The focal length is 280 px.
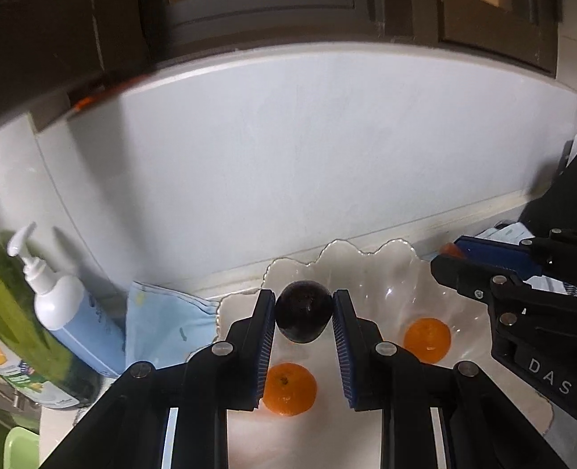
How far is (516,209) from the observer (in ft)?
1.069

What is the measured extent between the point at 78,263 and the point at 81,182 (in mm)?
95

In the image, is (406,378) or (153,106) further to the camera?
(153,106)

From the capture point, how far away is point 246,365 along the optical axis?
0.253ft

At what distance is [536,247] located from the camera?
0.346ft

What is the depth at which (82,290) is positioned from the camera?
7.62 inches

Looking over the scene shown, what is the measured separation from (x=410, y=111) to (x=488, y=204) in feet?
0.718

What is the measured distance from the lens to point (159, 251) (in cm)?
23.9

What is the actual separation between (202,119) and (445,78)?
0.216m

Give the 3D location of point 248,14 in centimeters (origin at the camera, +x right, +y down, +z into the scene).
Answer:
(-5.1, -25.6, 24.2)

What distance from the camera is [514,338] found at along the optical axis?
0.219 ft

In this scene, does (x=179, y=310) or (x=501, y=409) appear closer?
(x=501, y=409)

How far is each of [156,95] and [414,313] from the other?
0.294 meters

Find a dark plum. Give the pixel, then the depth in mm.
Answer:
[304,317], 110 mm

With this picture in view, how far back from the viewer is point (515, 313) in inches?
2.91

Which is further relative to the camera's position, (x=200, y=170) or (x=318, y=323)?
(x=200, y=170)

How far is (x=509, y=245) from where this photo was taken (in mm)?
117

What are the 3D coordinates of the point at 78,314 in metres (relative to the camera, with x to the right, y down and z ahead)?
(-0.184, 0.071, 0.182)
